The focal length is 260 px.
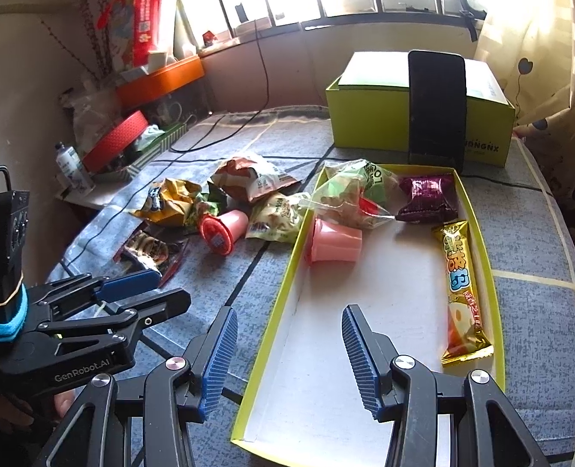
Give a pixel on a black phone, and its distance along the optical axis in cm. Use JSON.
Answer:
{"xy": [437, 110], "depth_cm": 26.7}

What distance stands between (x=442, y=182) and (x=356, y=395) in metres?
0.210

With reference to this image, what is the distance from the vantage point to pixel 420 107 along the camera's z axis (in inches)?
10.90

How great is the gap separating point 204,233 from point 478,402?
0.274 metres

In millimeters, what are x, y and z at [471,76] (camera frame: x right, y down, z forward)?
(267, -233, 265)

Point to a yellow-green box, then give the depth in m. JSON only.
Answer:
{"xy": [373, 120], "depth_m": 0.337}

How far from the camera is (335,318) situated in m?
0.192

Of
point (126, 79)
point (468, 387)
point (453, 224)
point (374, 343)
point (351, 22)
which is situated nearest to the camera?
point (468, 387)

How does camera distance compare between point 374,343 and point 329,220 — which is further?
point 329,220

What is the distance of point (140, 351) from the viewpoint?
20.6cm

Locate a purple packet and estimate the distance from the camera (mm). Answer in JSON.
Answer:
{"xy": [428, 200], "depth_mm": 221}

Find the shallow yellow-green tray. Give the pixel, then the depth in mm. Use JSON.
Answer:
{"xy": [272, 333], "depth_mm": 169}

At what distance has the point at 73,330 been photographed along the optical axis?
0.107 meters

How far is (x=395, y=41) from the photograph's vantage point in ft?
1.433

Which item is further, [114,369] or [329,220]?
[329,220]

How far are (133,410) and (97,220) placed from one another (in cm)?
50.4

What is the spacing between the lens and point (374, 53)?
0.363 m

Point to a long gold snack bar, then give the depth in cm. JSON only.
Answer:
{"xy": [462, 290], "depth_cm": 15.5}

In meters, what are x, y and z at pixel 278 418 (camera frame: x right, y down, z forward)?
(-0.007, 0.124, 0.145)

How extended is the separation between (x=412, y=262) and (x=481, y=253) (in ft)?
0.205

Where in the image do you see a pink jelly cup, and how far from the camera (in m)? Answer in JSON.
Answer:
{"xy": [334, 245], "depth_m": 0.207}

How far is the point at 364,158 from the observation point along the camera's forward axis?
0.354 meters

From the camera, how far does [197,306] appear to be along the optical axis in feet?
0.752
